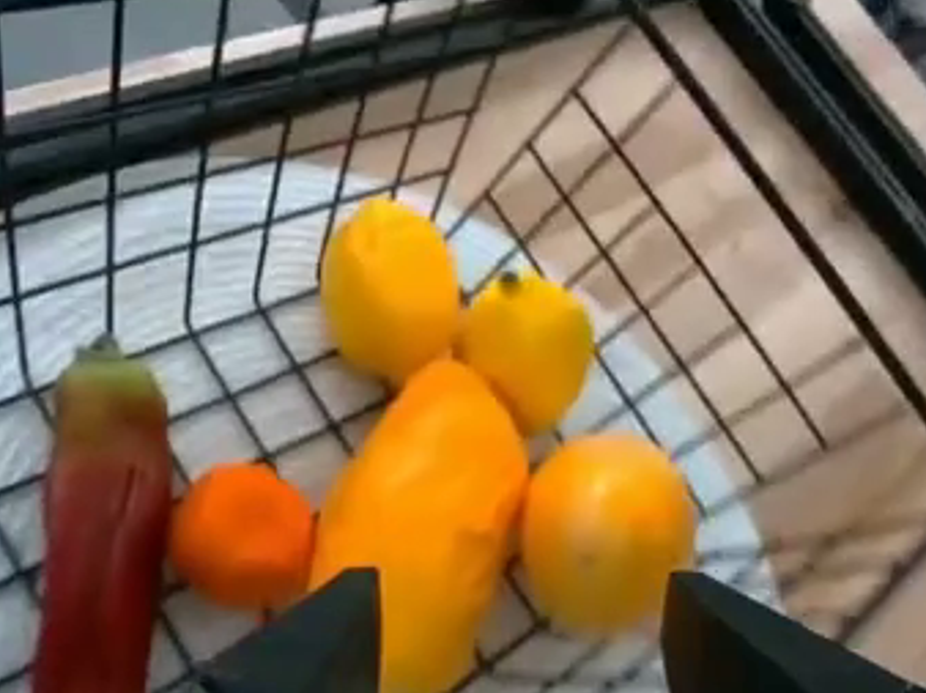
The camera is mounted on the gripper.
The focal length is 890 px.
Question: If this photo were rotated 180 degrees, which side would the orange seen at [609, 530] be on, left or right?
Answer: left

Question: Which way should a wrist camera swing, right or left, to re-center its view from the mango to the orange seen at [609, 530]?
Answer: right

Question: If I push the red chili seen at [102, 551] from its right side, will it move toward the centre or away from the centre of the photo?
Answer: away from the centre

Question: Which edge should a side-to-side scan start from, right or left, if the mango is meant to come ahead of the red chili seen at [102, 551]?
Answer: right

